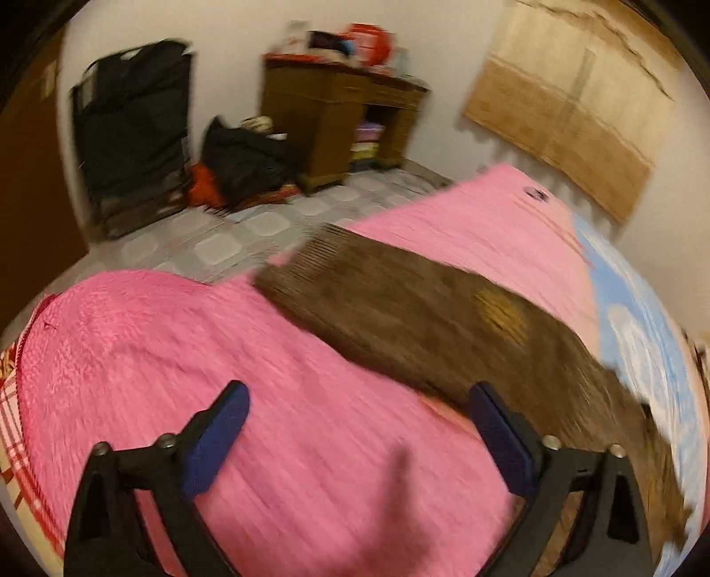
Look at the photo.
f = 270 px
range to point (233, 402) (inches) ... 4
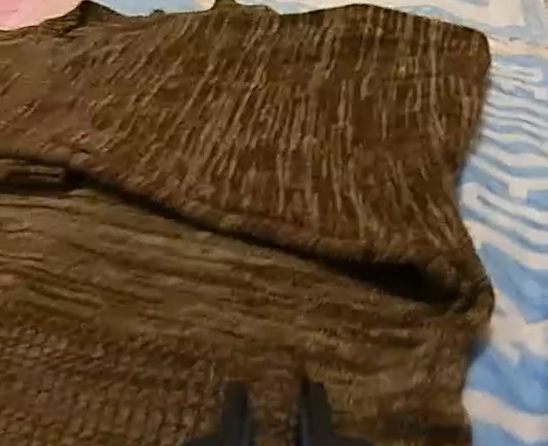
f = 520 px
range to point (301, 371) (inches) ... 5
